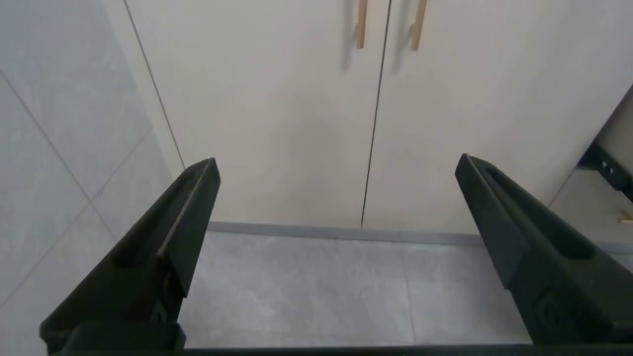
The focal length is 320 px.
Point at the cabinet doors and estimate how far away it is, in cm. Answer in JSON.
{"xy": [385, 109], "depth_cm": 59.8}
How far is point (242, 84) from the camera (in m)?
0.578
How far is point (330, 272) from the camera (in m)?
0.886
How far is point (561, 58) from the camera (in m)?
0.515
